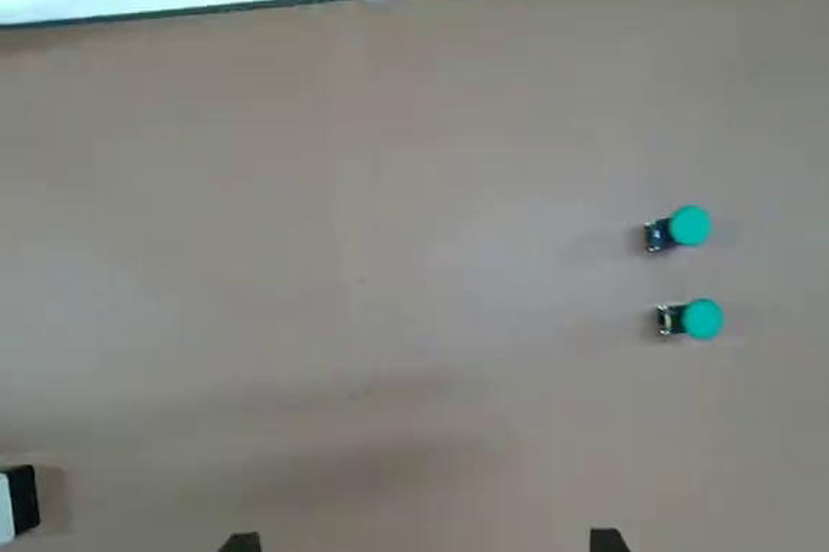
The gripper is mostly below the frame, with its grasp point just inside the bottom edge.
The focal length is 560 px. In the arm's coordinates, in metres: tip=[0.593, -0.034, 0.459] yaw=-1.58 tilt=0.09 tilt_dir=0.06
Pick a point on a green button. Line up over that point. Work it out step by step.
Green button: at (704, 318)
Going straight down, the gripper lands at: (458, 378)
Offset right in the image ≈ 0.234 m
Offset up in the image ≈ 0.062 m
Image right, in the arm's axes = (cos(yaw), sin(yaw)) = (cos(-1.58), sin(-1.58)) = (-0.009, -1.000)
Image up, in the arm's axes = (-sin(yaw), cos(yaw)) = (1.000, -0.009)
Move = offset right × image right + offset up × image up = 0.234 × (-0.009, -1.000) + 0.062 × (1.000, -0.009) = (0.060, -0.235) m
Goal = tip + move = (0.593, -0.034) + (0.060, -0.235) = (0.653, -0.269) m
Distance to move = √(0.060² + (-0.235)²) = 0.243 m
Lined up already (within 0.02 m)? 0.243 ≥ 0.02, so no
